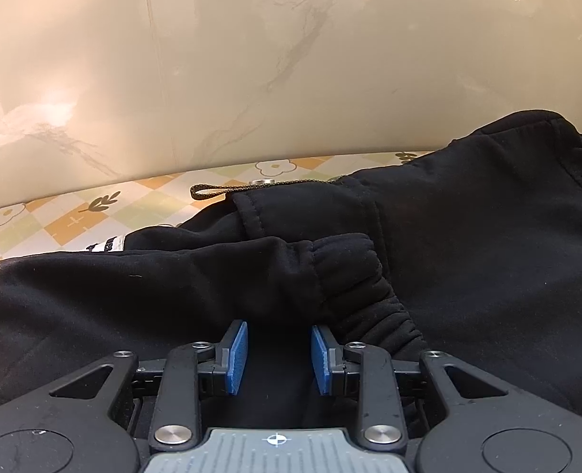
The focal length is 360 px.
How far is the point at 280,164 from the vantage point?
14.97 inches

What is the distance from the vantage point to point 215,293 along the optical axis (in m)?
0.140

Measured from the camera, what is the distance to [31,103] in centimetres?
30.3

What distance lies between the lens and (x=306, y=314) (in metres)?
0.137

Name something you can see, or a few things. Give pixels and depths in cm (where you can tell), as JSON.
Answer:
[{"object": "glossy beige marble wall", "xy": [238, 65], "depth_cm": 33.1}, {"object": "metal snap", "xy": [263, 182]}, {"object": "flowered tablecloth", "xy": [48, 217], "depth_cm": 34.3}]

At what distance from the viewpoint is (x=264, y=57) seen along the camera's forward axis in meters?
0.326

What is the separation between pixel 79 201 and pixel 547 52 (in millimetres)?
635

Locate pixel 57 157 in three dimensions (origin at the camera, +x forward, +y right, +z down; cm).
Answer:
(35.5, -28.5, -9.8)

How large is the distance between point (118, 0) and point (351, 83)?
0.868 ft

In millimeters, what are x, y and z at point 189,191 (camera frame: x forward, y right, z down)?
(344, -102, -46)

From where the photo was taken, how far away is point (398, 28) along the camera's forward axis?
12.63 inches

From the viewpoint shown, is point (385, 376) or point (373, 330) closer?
point (385, 376)

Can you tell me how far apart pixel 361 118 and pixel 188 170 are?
0.211m

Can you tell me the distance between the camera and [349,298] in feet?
0.461

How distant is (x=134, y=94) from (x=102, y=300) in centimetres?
28.1

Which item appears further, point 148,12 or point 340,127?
point 340,127

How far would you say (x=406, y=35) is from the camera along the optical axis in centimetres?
32.6
